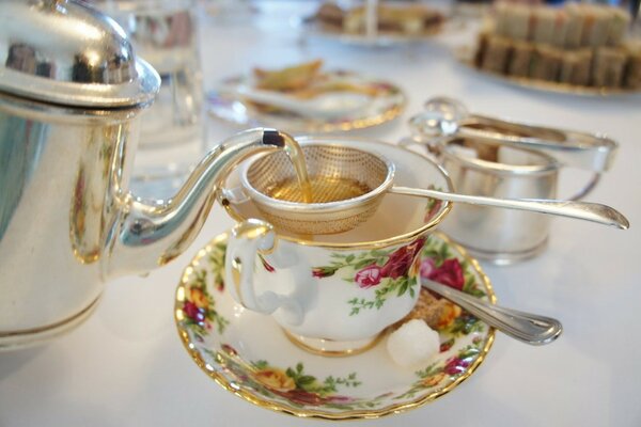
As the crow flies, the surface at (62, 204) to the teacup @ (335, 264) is 10.9 cm.
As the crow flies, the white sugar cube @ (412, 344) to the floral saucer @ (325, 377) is 3.9 cm.
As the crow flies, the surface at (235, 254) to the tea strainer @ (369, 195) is 6.9 cm.
